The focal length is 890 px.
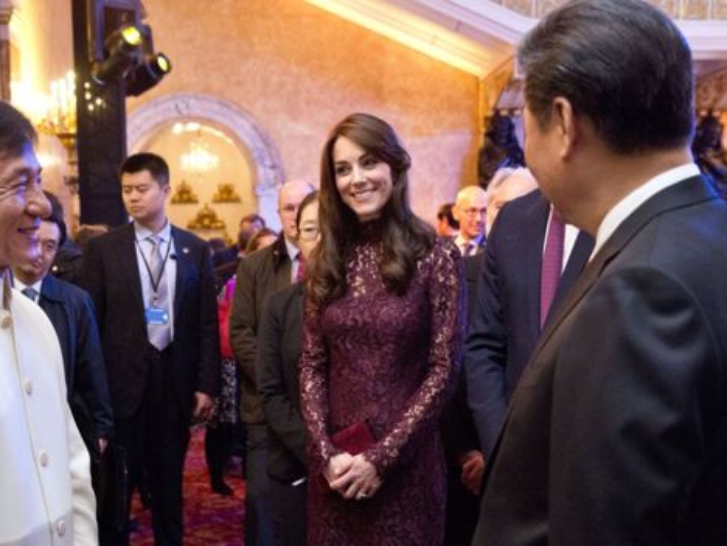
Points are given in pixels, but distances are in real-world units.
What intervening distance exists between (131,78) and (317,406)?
5.86m

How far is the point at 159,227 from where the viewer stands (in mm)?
4112

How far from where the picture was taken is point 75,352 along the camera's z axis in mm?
2997

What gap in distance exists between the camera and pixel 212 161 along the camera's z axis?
1700 cm

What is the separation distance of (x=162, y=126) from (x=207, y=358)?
977 cm

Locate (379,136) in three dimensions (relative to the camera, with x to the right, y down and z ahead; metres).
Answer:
(0.05, -0.41, 2.66)

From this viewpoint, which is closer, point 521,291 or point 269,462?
point 521,291

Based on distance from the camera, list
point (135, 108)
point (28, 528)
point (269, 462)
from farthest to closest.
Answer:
point (135, 108) → point (269, 462) → point (28, 528)

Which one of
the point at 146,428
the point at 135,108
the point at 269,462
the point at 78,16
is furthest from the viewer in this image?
the point at 135,108

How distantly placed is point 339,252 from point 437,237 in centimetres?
29

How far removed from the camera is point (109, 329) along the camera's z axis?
13.0 feet

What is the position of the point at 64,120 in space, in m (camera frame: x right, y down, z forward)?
(-2.42, -1.23, 7.12)

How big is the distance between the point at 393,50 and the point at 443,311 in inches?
461

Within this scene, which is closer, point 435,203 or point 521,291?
point 521,291

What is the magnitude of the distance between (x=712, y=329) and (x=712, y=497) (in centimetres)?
23

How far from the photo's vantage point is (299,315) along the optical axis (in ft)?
9.72

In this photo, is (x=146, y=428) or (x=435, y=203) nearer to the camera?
(x=146, y=428)

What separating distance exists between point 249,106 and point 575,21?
12.7 m

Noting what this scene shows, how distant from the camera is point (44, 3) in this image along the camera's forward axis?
8.01 metres

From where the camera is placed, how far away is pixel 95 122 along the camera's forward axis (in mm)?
7184

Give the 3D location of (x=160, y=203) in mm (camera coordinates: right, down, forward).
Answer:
(-954, -329, 4159)

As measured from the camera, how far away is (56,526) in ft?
5.28

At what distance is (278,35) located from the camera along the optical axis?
13.5 metres
